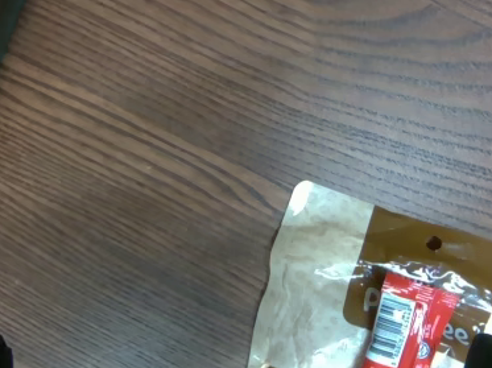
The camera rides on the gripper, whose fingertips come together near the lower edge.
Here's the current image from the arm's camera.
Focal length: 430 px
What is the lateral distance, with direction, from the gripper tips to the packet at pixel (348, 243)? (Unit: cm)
For the fingers to line up with the packet at pixel (348, 243), the hand should shift 6.5 cm to the right.

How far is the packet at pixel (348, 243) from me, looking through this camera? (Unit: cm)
Relative to the camera, the packet at pixel (348, 243) sits at a depth of 23.6 cm.

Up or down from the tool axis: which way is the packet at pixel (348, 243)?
To aim directly at the packet at pixel (348, 243), the end effector must shift, in its own frame, down.

